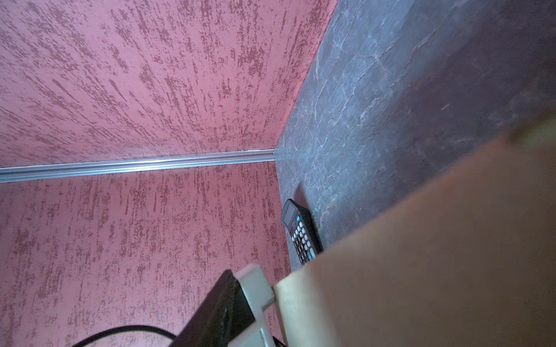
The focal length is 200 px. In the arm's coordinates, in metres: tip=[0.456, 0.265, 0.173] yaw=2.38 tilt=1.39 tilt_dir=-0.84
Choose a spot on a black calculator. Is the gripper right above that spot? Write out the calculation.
Black calculator: pixel (296, 218)
Going straight down, the gripper lands at: (516, 236)
Offset right in the picture ≈ -0.299 m
Offset up in the picture ≈ -0.194 m (measured in the arm's xy plane; from this camera angle, the point appears above the landing spot)
Picture right, in the arm's axes = (cos(yaw), sin(yaw)) = (cos(2.38), sin(2.38)) = (-0.724, 0.690)
Picture up, in the arm's axes = (-sin(yaw), cos(yaw)) = (-0.690, -0.724)
Move = offset right * picture right + offset up * picture up = -0.299 * (-0.724, 0.690) + (-0.194) * (-0.690, -0.724) = (0.350, -0.066) m
New position = tip + move = (0.456, 0.265) + (0.350, -0.066) = (0.806, 0.199) m
Distance to move = sqrt(0.350^2 + (-0.066)^2) = 0.356 m
Lined up (within 0.02 m)? 0.356 >= 0.02, so no
